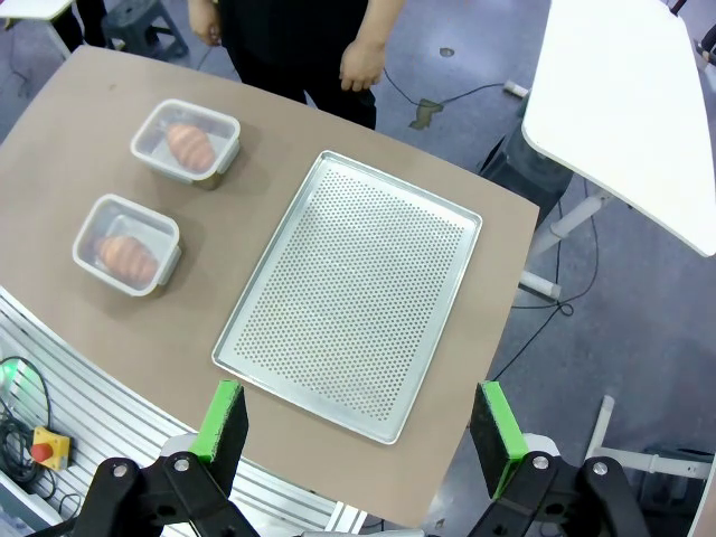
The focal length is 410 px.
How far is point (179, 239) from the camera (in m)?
0.60
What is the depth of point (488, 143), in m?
1.79
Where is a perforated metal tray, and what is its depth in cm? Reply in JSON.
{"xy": [333, 327], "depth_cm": 61.7}
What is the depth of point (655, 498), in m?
1.36
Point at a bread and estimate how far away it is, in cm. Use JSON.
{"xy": [190, 145], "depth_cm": 69.1}
